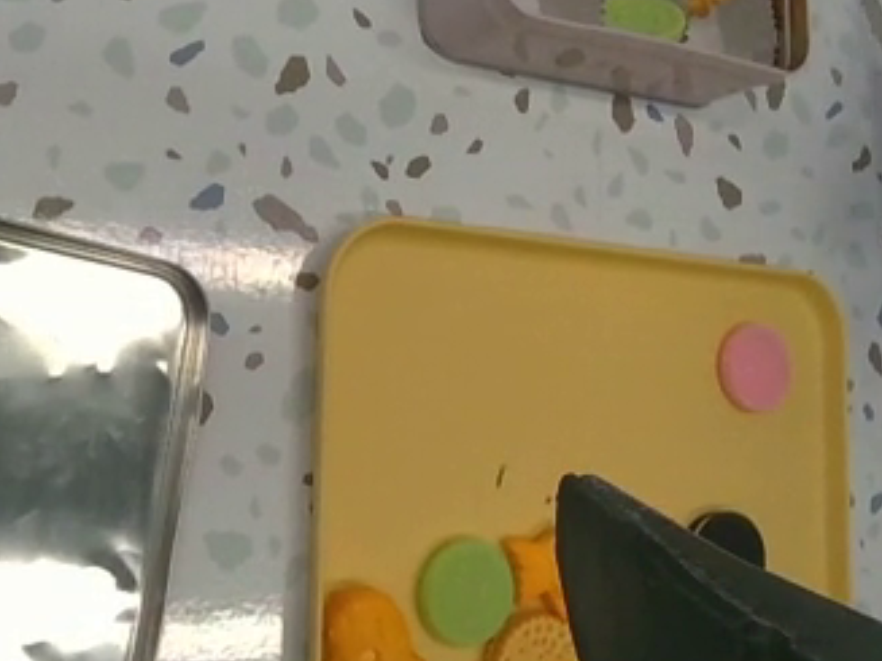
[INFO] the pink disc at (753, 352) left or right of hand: right
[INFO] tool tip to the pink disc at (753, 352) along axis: 0.256 metres
